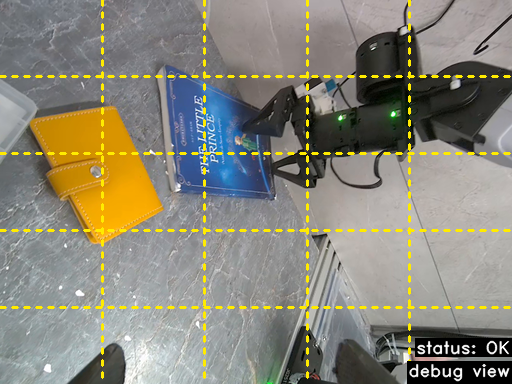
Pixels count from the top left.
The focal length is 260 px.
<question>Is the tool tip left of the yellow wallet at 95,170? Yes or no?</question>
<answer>no</answer>
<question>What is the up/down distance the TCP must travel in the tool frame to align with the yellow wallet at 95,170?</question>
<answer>up: 0.019 meters</answer>
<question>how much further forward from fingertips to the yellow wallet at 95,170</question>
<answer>0.155 meters</answer>
